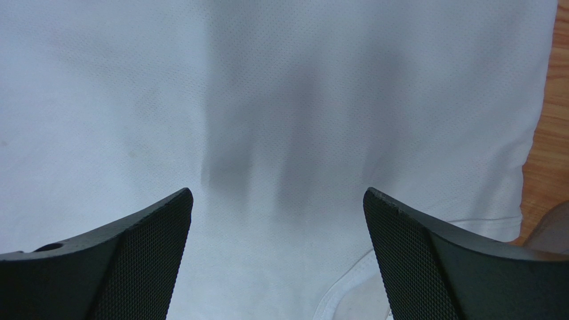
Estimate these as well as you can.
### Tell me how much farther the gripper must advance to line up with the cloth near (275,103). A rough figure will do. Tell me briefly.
Close to 33 mm.

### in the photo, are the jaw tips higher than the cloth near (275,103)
No.

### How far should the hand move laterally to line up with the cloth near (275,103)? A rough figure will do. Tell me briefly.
2 mm left or so.

